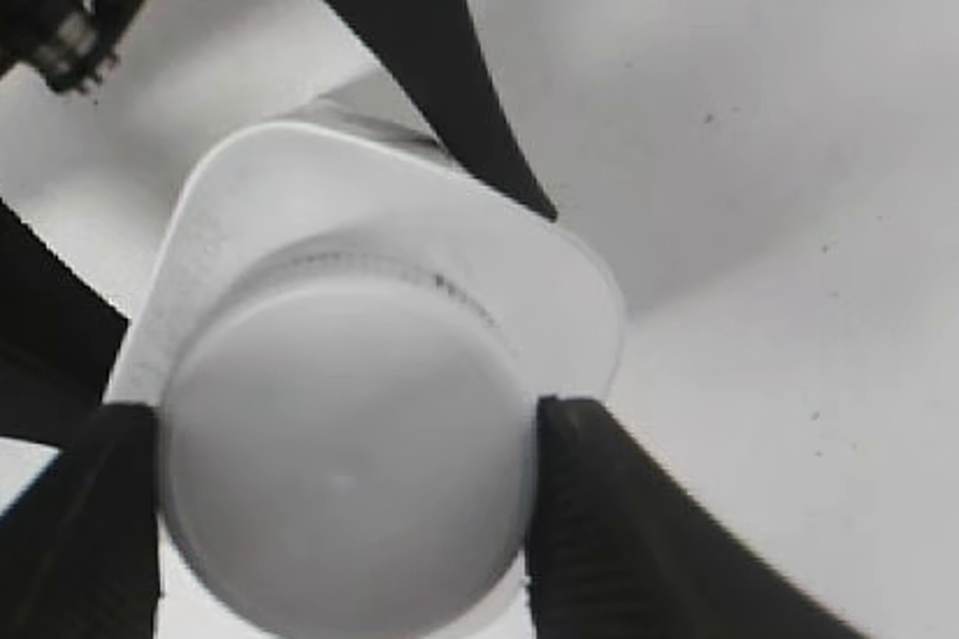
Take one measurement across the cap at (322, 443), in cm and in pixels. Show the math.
Physical span: about 3.8 cm
Edge pixels: (161, 443), (532, 443)
Span in the image = 532 - 161 = 371 px
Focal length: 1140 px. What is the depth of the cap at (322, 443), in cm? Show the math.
Depth = focal length * physical span / span in the image = 1140 * 3.8 / 371 = 11.7 cm
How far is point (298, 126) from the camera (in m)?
0.139
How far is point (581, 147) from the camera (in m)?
0.226
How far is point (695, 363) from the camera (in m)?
0.230
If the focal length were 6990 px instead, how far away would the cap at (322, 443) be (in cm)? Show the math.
Depth = focal length * physical span / span in the image = 6990 * 3.8 / 371 = 71.6 cm
